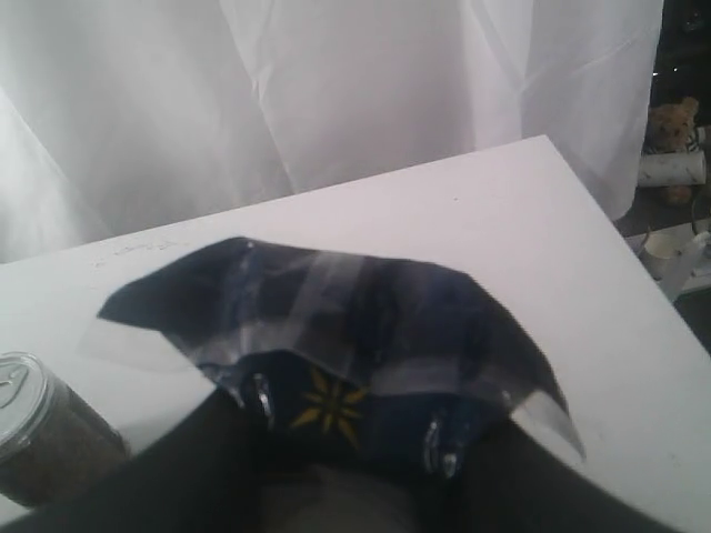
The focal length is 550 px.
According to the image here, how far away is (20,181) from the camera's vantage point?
59.1 centimetres

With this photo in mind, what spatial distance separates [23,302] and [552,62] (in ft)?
2.040

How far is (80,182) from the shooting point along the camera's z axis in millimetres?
602

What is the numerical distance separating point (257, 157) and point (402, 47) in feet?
0.643

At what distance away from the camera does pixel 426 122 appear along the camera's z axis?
61.1cm

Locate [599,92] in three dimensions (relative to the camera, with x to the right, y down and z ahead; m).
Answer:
(0.271, -0.165, 0.611)

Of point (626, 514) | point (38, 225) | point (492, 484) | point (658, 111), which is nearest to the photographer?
point (626, 514)

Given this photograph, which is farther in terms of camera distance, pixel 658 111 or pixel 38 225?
pixel 658 111

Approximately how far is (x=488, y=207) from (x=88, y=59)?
1.318 ft

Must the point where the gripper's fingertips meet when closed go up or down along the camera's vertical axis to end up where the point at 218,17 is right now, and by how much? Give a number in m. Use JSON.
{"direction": "up", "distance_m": 0.236}

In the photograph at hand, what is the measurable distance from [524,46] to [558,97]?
8.1cm

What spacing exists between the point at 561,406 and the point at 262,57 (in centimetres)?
40.4

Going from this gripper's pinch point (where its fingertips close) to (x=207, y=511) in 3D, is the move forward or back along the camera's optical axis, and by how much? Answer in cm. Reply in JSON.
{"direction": "back", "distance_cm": 3.7}

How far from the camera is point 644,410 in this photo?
0.373m

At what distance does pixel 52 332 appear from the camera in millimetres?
555

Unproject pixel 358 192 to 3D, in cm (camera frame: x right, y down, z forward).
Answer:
(0.4, -5.5, 60.7)

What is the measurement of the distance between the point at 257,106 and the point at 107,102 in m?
0.144

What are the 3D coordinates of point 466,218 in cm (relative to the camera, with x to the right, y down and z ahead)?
(11.0, -2.3, 53.7)

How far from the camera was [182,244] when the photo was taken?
61.3 centimetres

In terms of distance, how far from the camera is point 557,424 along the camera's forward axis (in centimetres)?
37.8

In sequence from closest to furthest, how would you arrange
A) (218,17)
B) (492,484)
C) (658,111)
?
(492,484) < (218,17) < (658,111)

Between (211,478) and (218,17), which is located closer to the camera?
(211,478)

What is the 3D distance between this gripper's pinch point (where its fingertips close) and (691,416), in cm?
33.6

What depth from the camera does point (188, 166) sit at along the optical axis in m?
0.607

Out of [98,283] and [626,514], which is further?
[98,283]

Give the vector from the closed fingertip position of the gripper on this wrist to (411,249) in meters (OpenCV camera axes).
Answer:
(0.055, -0.025, 0.404)

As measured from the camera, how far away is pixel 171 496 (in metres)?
0.065
